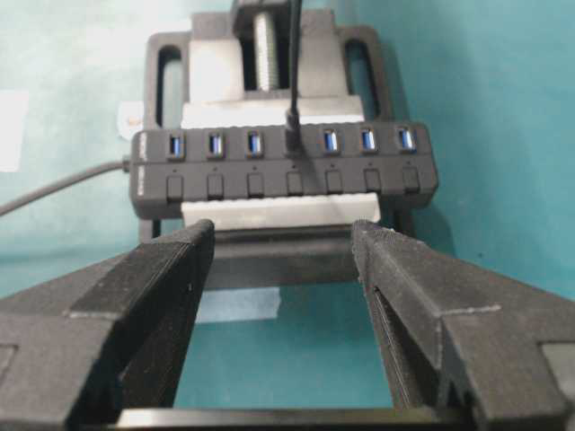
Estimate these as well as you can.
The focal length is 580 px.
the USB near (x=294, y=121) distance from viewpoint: 0.29 metres
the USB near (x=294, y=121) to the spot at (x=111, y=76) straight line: 0.17 metres
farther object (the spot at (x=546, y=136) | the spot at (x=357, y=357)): the spot at (x=546, y=136)
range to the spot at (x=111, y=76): 0.40 metres
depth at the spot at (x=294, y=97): 0.27 metres
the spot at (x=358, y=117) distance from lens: 0.33 metres
